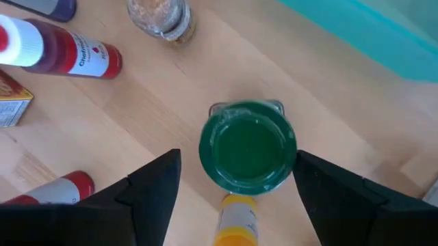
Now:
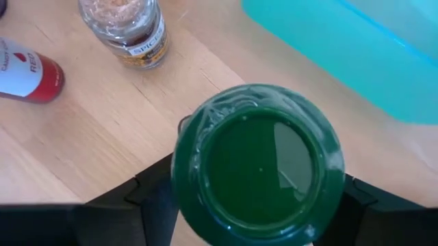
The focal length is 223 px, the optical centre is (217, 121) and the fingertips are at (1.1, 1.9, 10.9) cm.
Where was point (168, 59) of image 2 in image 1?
[195, 36]
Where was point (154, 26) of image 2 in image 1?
[181, 17]
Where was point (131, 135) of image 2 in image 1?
[174, 101]
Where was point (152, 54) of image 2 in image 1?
[183, 36]
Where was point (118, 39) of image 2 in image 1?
[156, 32]
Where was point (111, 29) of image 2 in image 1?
[151, 26]
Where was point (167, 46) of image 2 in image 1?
[194, 27]
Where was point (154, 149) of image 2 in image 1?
[193, 113]
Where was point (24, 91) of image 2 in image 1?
[99, 73]
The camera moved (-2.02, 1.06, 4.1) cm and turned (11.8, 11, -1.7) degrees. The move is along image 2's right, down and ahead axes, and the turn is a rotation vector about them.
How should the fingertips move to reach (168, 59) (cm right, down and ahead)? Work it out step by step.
In image 1: (195, 36)
Lens distortion: small
Without the rotation = (195, 36) rotated by (-11.8, -11, 1.7) degrees = (155, 82)
Disparity in y = 82 - 59 = 23 px
Pixels from centre = 82 - 121 = -39 px
Depth = (focal length · move down - pixels from centre · move ahead) / disparity = (223 · 1.06 - (-39) · 4.1) / 23 = (236.38 - (-159.9)) / 23 = 396.28 / 23 = 17.2 cm
Right of the camera = (x - centre x) · depth / focal length = (168 - 217) · 17.2 / 223 = -3.8 cm
Down from the camera = (y - centre y) · depth / focal length = (59 - 121) · 17.2 / 223 = -4.8 cm
Offset = (right, down, depth) - fingertips = (-3.8, -4.8, 17.2) - (1.1, 1.9, 10.9) = (-4.9, -6.7, 6.3) cm
Would closing now pinch that exact spot? no
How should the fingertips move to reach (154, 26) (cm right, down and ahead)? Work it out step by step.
In image 1: (181, 17)
Lens distortion: small
Without the rotation = (181, 17) rotated by (-11.8, -11, 1.7) degrees = (142, 64)
Disparity in y = 64 - 26 = 38 px
Pixels from centre = 64 - 121 = -57 px
Depth = (focal length · move down - pixels from centre · move ahead) / disparity = (223 · 1.06 - (-57) · 4.1) / 38 = (236.38 - (-233.7)) / 38 = 470.08 / 38 = 12.4 cm
Right of the camera = (x - centre x) · depth / focal length = (154 - 217) · 12.4 / 223 = -3.5 cm
Down from the camera = (y - centre y) · depth / focal length = (26 - 121) · 12.4 / 223 = -5.3 cm
Offset = (right, down, depth) - fingertips = (-3.5, -5.3, 12.4) - (1.1, 1.9, 10.9) = (-4.6, -7.2, 1.5) cm
Would closing now pinch that exact spot? no
